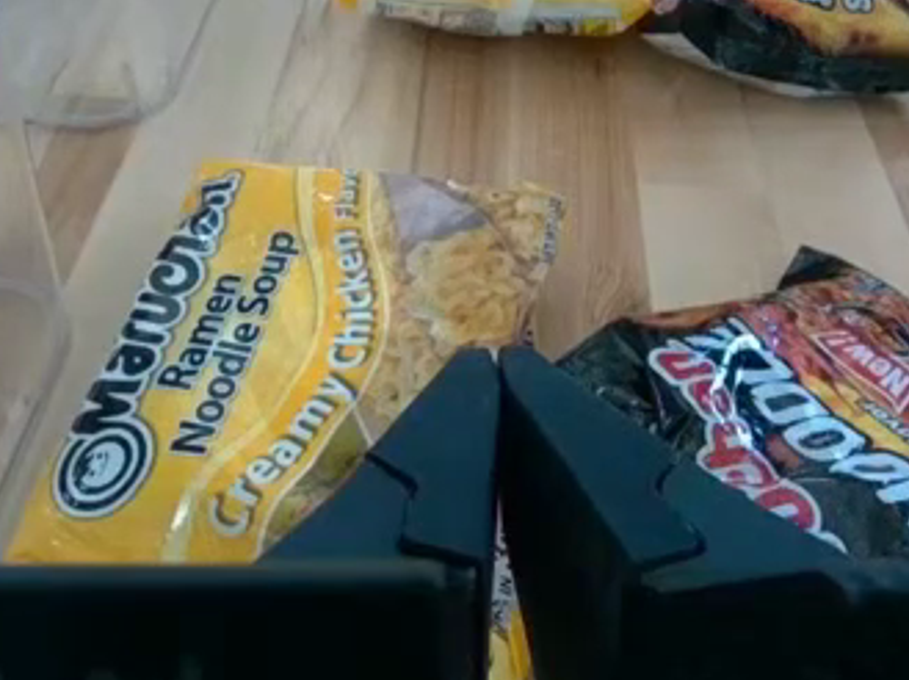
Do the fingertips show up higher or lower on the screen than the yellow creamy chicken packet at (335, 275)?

Lower.

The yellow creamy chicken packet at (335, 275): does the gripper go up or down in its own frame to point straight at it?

Down.

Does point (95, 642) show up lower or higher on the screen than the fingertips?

Lower.

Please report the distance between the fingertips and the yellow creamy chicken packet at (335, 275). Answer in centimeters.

Around 12.3cm.

